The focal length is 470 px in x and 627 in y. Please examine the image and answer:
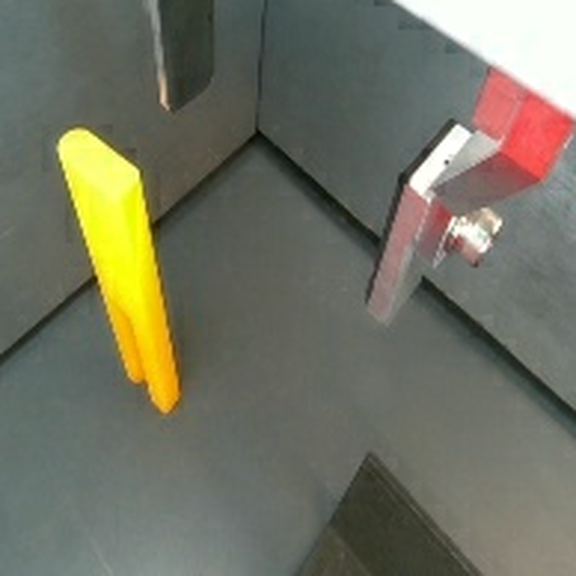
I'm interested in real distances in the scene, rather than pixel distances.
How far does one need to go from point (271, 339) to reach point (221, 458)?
2.84 inches

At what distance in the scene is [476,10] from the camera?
0.239 ft

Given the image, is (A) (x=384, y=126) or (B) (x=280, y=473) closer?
(B) (x=280, y=473)

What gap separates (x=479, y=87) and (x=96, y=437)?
12.32 inches

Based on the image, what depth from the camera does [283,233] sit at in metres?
0.371

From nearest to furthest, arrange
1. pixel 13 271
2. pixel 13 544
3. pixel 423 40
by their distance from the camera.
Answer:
pixel 13 544
pixel 13 271
pixel 423 40

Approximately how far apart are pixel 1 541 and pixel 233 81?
0.301 metres

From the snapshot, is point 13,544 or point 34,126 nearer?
point 13,544

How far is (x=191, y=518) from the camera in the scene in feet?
0.892

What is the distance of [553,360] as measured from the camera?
314 millimetres

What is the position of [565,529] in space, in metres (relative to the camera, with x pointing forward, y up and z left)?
(0.287, -0.106, -0.161)

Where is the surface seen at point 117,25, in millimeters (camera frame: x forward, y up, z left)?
(330, 146, 126)

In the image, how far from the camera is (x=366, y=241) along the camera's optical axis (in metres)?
0.373

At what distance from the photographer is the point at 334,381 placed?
0.318 meters

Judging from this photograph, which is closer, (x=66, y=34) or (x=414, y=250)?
(x=414, y=250)

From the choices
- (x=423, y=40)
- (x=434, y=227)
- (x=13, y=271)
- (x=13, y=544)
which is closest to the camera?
(x=434, y=227)

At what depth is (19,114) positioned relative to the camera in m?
0.296

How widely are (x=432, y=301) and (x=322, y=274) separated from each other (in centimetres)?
8.1

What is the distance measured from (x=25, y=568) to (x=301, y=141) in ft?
0.981

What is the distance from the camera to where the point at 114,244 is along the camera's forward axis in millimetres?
200

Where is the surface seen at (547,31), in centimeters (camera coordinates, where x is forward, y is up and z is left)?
(6.8, 2.7, -3.6)

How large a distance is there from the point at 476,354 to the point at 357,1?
8.72 inches

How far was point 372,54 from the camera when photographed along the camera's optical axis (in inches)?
14.33
